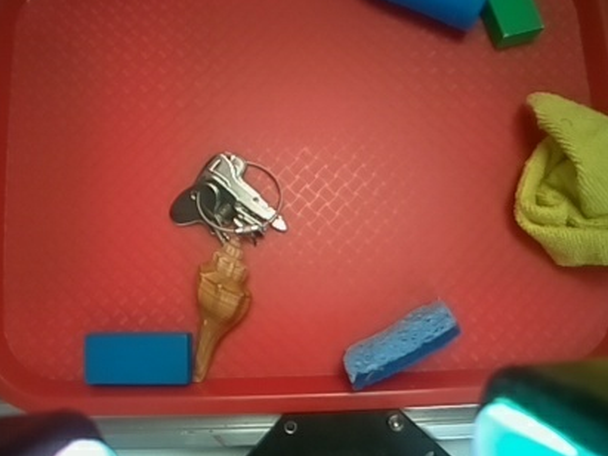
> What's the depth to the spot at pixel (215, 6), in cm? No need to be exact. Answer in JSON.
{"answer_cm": 33}
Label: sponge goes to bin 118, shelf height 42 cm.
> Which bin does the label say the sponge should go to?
The label says the sponge should go to bin 118.
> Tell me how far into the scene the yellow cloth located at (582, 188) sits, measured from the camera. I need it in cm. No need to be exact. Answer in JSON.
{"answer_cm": 28}
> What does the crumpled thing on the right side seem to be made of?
It seems to be made of soft, fuzzy fabric.
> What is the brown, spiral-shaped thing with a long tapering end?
Shell
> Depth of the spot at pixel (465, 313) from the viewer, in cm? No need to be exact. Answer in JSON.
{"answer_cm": 30}
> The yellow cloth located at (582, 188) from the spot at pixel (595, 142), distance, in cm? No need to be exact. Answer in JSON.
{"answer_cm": 3}
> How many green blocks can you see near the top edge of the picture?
Just one
